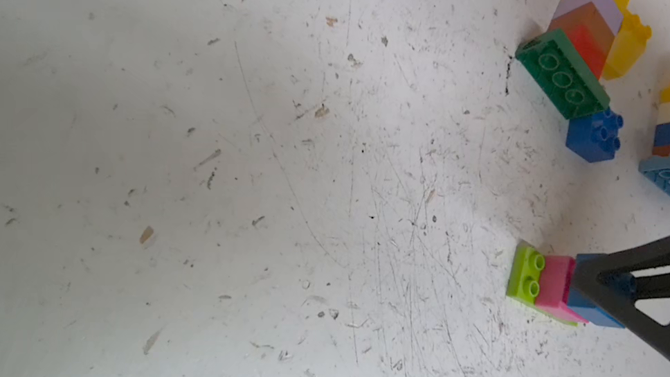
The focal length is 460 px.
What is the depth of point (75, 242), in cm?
16.9
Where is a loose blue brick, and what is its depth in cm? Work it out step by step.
Location: (593, 134)
Endpoints: (567, 132), (619, 139)
Size in the image = √((619 - 567)² + (139 - 132)²) = 52 px
True size ≈ 3.6 cm
Depth = focal length × true size / size in the image = 460 × 3.6 / 52 = 31.8 cm
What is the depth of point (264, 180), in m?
0.209
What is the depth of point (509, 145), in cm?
29.8
